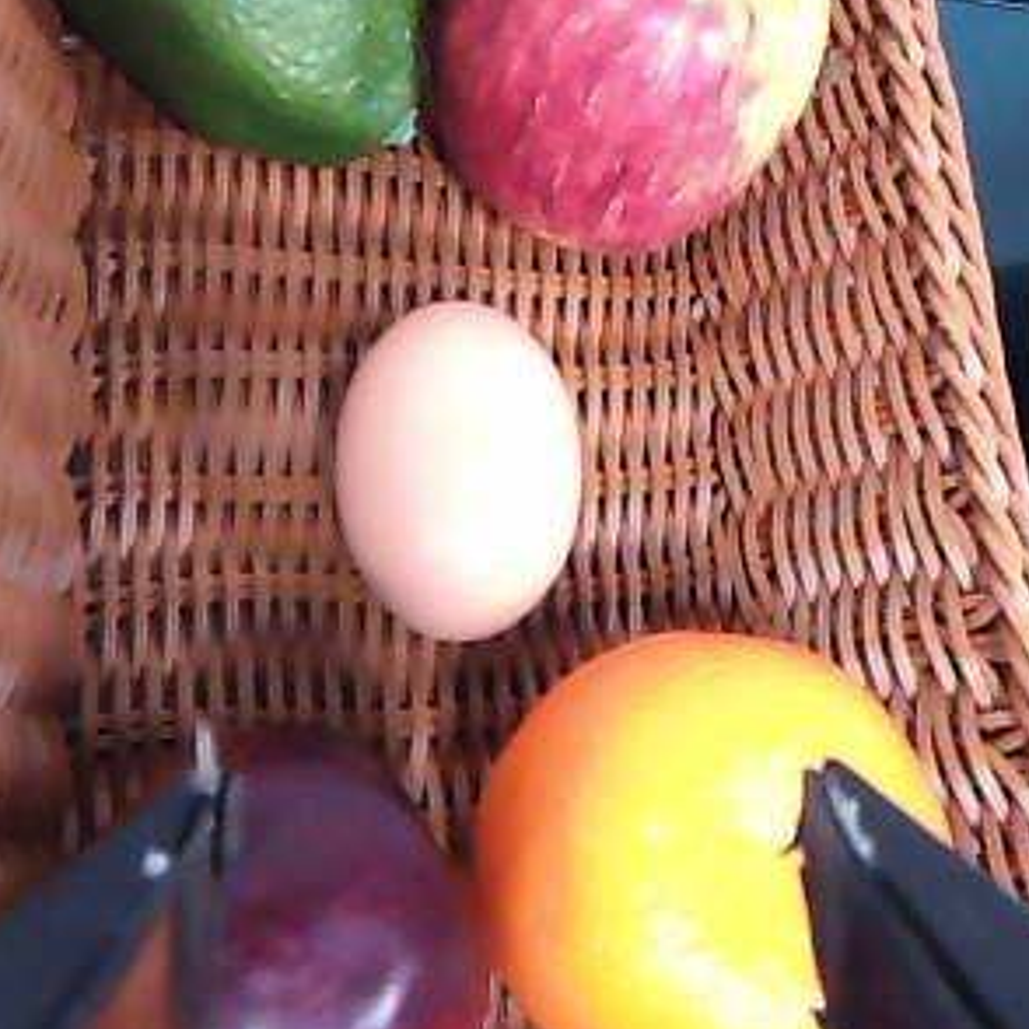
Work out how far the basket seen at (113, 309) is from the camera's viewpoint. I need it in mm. About 295 millimeters.
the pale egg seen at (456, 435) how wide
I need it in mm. It's about 42 millimeters across.
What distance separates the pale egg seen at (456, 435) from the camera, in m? Approximately 0.268 meters.
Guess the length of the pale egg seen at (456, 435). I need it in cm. It measures roughly 5.9 centimeters.
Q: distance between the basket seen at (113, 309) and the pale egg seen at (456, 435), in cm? I'd say 7.4 centimeters.
